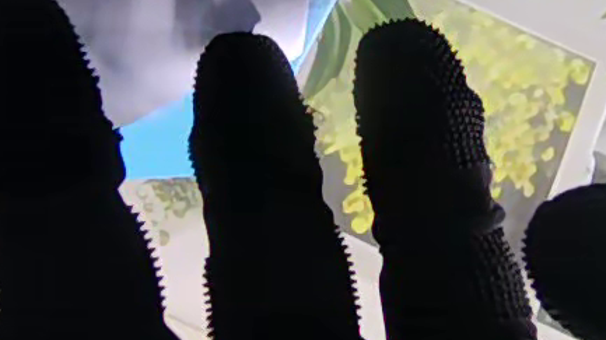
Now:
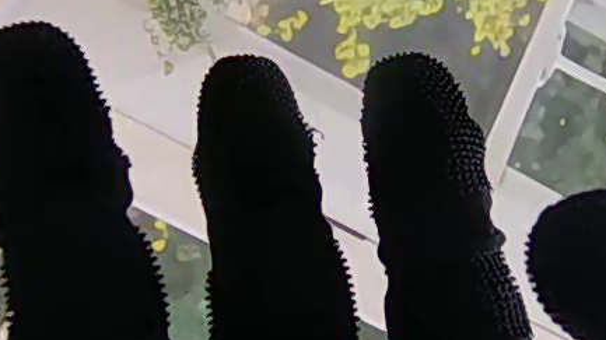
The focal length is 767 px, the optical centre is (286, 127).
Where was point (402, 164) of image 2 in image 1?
on the gripper
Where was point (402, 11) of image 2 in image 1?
hidden
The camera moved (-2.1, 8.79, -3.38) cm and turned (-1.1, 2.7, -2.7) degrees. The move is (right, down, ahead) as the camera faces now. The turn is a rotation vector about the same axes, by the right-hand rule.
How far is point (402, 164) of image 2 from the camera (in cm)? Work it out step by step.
Same point in image 1: it moves with the camera, so can't triangulate
Depth by eye: about 11.1 cm
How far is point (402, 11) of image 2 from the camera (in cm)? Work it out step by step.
Same point in image 1: hidden, so can't triangulate
Depth by eye: about 51.2 cm
